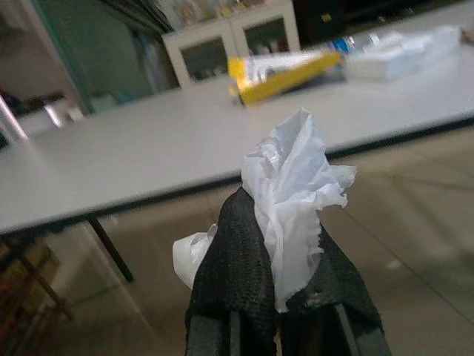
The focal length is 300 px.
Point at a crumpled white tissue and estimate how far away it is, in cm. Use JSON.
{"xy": [292, 190], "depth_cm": 7.6}
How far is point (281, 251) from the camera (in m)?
0.07
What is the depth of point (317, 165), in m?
0.08
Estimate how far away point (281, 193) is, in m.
0.07
